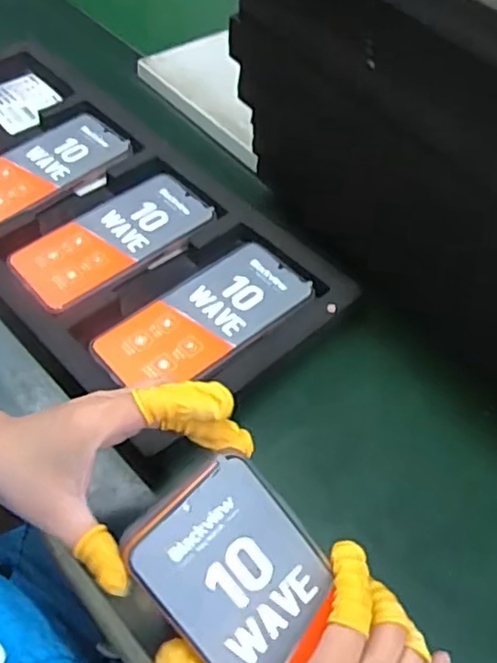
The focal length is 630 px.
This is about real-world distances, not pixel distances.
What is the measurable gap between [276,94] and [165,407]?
27.9 centimetres

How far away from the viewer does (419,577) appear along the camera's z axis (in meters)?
0.40

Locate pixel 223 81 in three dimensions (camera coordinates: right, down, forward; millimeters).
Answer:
(-27, -267, 666)

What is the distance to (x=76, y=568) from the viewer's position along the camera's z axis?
15.30 inches

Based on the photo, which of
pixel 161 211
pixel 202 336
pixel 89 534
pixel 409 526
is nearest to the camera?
pixel 89 534

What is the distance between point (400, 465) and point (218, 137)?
38.1 cm

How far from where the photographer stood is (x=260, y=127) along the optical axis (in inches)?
20.32

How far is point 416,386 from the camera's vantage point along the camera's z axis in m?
0.47

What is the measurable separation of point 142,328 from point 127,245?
90mm

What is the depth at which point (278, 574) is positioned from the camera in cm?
31.7

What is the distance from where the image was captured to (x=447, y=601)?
398 mm

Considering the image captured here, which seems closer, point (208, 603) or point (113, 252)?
point (208, 603)

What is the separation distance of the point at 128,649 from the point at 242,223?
336 millimetres

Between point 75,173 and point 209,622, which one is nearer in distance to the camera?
point 209,622

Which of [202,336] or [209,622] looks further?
[202,336]

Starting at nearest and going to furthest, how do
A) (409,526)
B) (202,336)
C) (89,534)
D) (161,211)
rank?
(89,534) → (409,526) → (202,336) → (161,211)

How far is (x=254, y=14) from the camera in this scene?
44.4 centimetres

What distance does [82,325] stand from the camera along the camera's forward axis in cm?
46.9

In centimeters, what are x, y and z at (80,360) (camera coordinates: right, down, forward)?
(-12.2, 2.1, 44.9)

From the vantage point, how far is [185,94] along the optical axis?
2.178ft

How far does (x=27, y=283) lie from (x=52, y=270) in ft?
0.08

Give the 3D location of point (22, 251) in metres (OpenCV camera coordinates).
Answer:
(-0.191, -0.067, 0.516)

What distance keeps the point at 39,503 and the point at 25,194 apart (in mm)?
339
